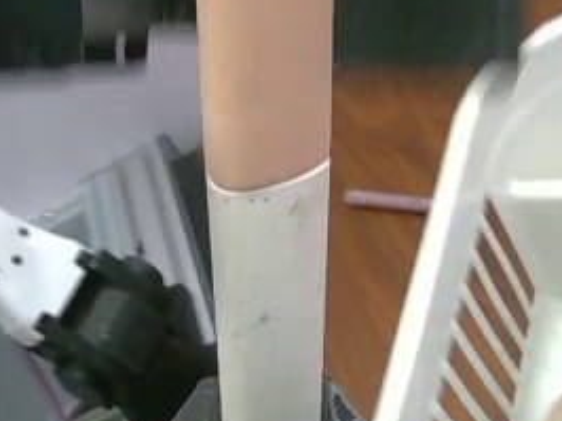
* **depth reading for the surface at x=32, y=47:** 142 mm
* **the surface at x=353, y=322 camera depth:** 593 mm
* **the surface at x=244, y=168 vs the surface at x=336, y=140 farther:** the surface at x=336, y=140
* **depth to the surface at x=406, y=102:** 713 mm
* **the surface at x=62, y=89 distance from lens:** 759 mm
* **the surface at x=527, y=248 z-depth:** 488 mm
